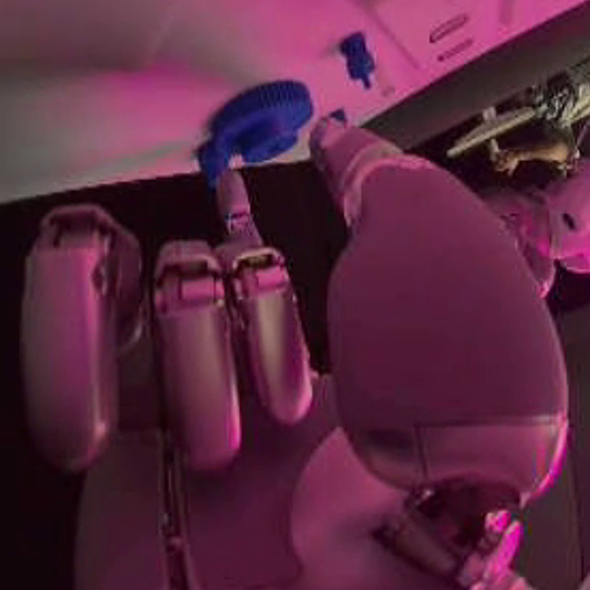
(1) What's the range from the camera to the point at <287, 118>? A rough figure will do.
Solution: 0.14 meters.
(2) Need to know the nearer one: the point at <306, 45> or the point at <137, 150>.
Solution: The point at <306, 45>.
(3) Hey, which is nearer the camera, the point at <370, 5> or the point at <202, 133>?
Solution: The point at <370, 5>.
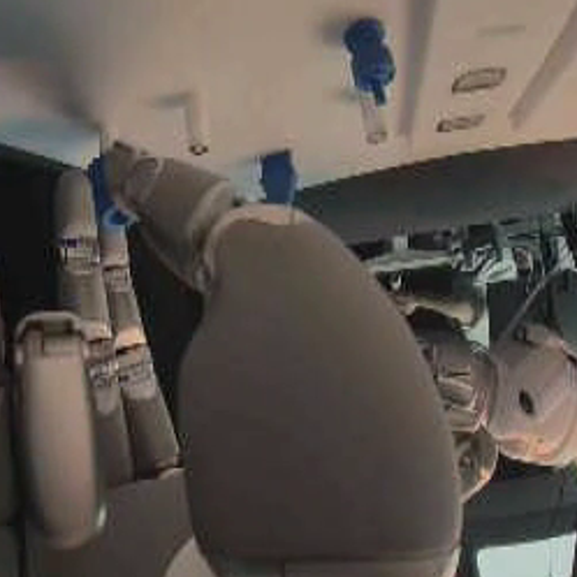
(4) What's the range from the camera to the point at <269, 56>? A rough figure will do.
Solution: 0.10 meters.
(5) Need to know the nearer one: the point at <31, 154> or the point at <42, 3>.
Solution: The point at <42, 3>.
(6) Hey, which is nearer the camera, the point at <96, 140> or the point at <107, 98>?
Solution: The point at <107, 98>.
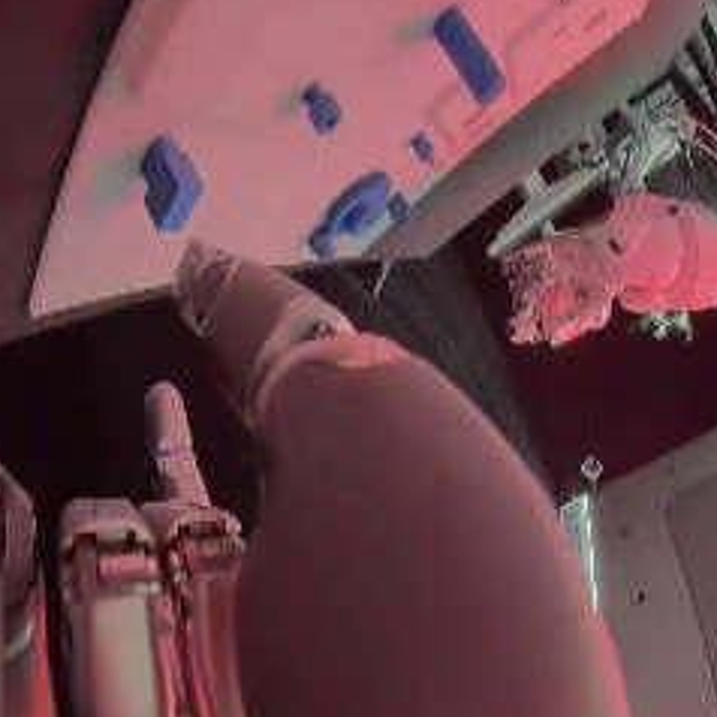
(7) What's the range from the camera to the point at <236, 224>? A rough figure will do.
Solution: 0.24 meters.
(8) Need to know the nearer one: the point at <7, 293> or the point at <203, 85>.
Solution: The point at <203, 85>.
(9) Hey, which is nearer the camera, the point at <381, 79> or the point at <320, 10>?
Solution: The point at <320, 10>.
